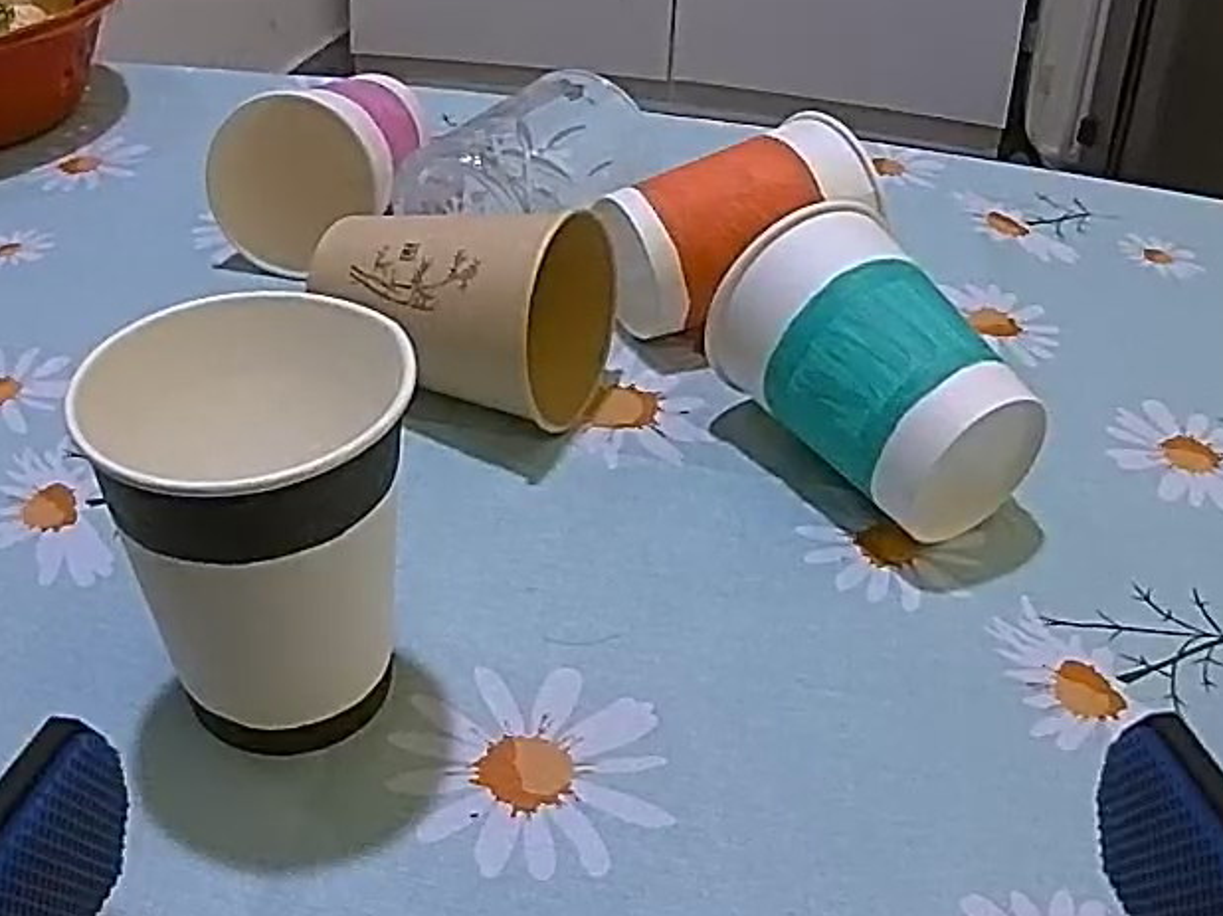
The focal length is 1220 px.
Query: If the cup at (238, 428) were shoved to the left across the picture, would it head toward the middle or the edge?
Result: the edge
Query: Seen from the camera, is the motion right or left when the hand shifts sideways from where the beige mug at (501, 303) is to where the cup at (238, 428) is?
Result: left
